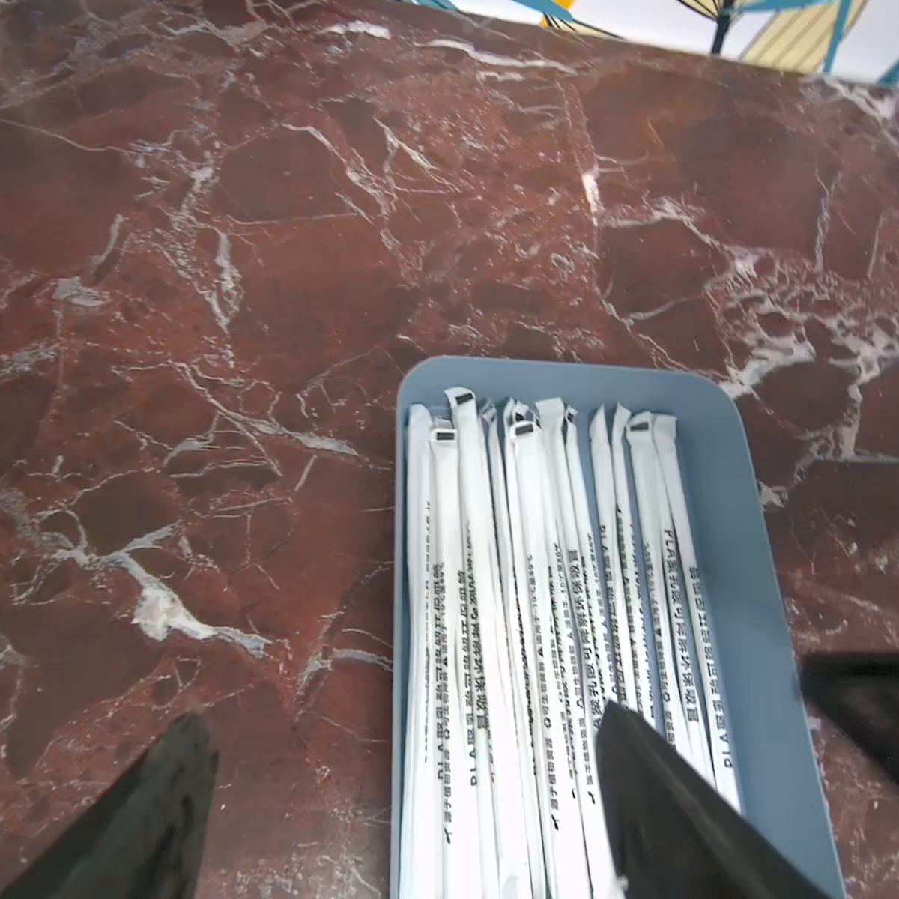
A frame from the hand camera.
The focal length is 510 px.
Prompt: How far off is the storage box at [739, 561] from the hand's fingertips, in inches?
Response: 9.3 inches

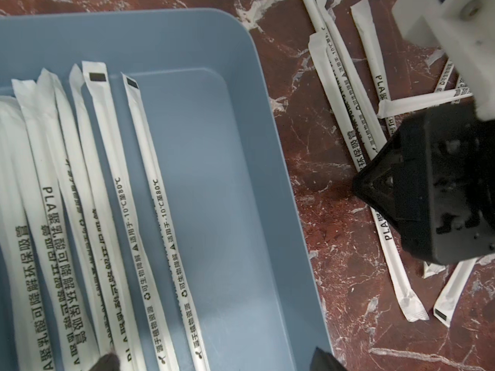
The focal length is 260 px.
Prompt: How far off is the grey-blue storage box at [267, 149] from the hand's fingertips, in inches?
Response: 5.1 inches

